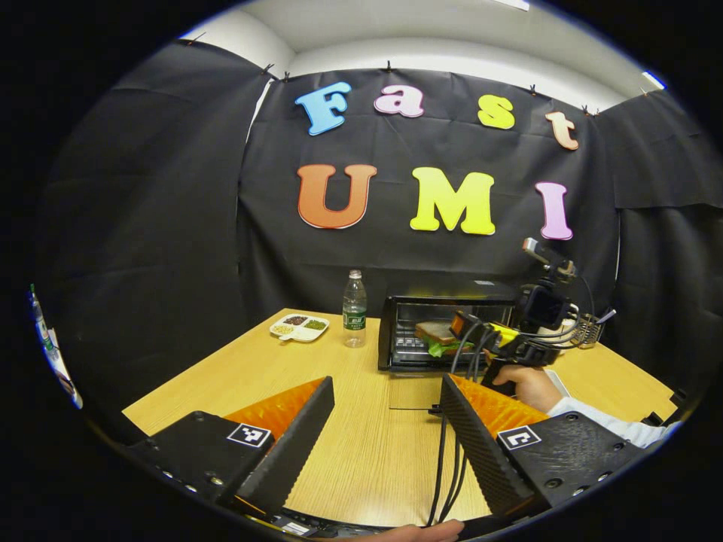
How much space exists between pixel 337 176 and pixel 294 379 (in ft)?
2.65

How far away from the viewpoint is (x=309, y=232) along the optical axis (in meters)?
0.92

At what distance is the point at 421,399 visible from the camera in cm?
37.3

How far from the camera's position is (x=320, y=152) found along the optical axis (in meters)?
0.87

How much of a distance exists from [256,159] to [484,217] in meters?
0.99

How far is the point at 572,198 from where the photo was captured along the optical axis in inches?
26.86

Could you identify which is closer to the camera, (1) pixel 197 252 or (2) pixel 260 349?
(2) pixel 260 349

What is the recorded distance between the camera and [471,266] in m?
0.84

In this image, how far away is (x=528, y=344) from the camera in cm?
23.4

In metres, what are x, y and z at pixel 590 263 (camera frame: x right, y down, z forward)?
(0.961, -0.049, 0.672)

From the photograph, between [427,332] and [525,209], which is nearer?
[427,332]

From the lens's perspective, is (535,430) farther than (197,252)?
No

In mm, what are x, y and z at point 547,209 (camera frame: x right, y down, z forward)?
(742, -295, 730)

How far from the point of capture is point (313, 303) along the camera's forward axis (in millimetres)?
944

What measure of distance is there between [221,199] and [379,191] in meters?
0.63

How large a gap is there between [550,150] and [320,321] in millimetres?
1235

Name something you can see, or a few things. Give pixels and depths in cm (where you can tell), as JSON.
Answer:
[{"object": "counter", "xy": [358, 452], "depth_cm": 24.8}, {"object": "water bottle", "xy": [354, 309]}]

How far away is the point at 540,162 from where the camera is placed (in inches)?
28.10
